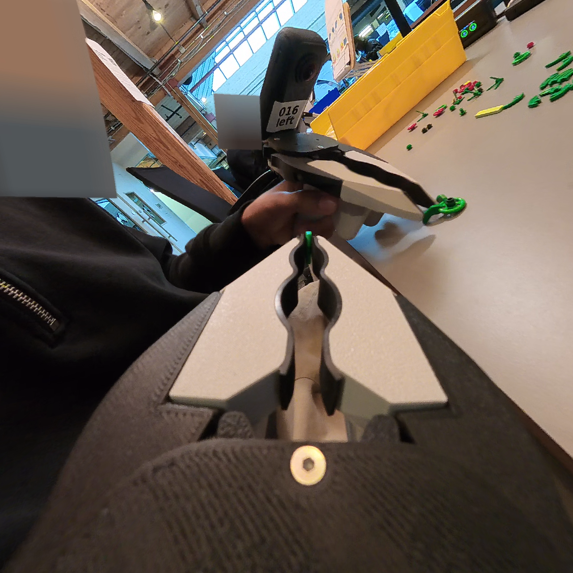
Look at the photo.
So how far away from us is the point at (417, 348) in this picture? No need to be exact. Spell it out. Eight centimetres.
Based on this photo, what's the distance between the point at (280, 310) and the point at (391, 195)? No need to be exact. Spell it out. Sixteen centimetres.
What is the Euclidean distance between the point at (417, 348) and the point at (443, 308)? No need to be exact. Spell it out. Nine centimetres.
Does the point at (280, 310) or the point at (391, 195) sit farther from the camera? The point at (391, 195).
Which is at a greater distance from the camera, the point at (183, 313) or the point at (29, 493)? The point at (183, 313).
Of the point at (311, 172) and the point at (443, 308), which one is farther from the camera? The point at (311, 172).
